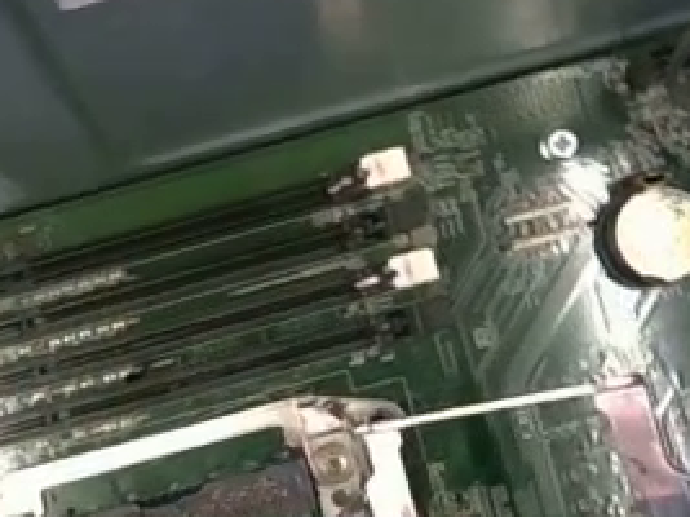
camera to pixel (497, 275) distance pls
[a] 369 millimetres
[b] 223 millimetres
b
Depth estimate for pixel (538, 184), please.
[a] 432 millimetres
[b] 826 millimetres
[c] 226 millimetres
c
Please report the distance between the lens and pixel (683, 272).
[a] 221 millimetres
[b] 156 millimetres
a
